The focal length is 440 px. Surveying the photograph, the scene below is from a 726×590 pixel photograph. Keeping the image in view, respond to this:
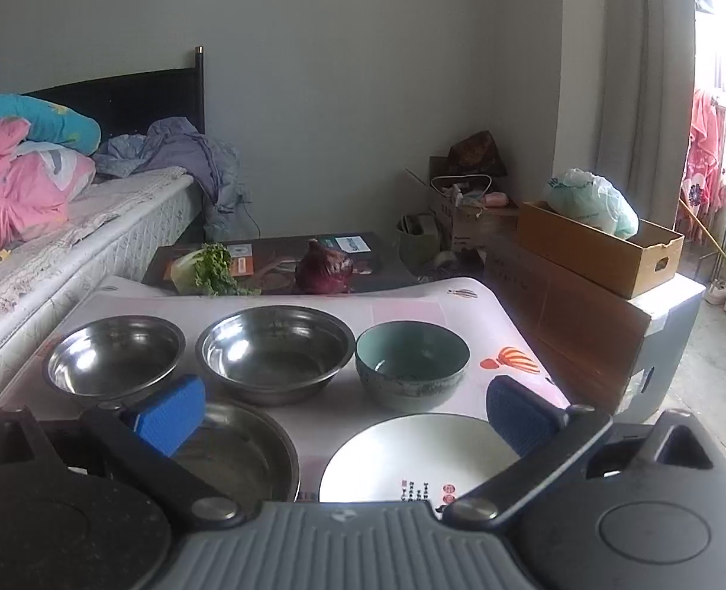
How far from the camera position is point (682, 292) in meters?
0.910

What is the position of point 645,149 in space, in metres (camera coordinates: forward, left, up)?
(1.250, -0.987, 0.489)

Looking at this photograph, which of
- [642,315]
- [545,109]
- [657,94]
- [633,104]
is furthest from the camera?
[545,109]

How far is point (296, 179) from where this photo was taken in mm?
1972

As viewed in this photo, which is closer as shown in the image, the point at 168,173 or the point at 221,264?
the point at 221,264

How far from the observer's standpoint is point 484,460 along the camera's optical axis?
0.353m

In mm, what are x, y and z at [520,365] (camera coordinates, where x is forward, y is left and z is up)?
(519, -194, -87)

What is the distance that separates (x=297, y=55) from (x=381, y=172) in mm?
664

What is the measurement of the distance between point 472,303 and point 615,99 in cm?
121.4

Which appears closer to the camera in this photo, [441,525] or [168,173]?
[441,525]

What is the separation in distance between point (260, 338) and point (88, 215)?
2.263 ft

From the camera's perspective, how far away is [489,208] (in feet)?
5.517

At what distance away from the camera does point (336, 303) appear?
0.644 meters

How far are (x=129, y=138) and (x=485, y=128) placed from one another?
157.8 cm

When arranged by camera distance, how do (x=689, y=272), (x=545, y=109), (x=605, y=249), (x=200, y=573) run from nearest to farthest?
(x=200, y=573) → (x=605, y=249) → (x=545, y=109) → (x=689, y=272)

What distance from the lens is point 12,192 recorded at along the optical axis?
76.2 cm

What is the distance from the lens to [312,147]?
1921 mm

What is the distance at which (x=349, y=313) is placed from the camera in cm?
62.2

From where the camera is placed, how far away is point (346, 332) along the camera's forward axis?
48.6 centimetres

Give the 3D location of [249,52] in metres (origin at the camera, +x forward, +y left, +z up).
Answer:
(1.700, 0.490, 1.065)

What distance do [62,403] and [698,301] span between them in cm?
133.9

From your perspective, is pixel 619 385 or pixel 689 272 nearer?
pixel 619 385

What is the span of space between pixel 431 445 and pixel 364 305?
0.300 m
